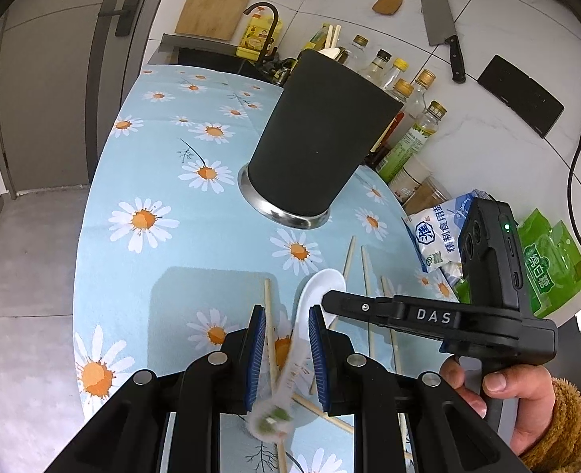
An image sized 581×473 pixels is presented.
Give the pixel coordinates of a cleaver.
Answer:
(442,36)

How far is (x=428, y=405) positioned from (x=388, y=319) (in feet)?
0.307

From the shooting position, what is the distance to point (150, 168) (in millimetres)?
227

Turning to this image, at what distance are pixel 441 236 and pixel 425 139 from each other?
197mm

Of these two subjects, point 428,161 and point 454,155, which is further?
point 428,161

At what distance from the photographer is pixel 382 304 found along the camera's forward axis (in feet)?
0.494

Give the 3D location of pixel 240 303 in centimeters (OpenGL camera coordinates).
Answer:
(-3.8, -5.1, -17.9)

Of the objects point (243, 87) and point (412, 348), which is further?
point (243, 87)

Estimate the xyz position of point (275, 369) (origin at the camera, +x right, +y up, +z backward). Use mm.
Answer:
(-11, -93, -156)

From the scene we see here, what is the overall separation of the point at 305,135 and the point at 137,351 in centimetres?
20.9

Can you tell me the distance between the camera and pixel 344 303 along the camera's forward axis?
18.2cm

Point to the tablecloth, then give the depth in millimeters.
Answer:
(159, 176), 226 millimeters

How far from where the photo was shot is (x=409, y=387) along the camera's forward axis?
65mm

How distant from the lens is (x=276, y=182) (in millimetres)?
239

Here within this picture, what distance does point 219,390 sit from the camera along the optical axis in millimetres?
65

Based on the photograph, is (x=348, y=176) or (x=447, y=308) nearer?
(x=447, y=308)

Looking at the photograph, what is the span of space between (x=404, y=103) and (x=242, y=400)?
51.1 centimetres

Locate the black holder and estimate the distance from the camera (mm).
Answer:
(319,143), 202 mm

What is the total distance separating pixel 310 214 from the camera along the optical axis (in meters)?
0.269

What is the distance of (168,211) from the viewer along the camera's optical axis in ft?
0.668
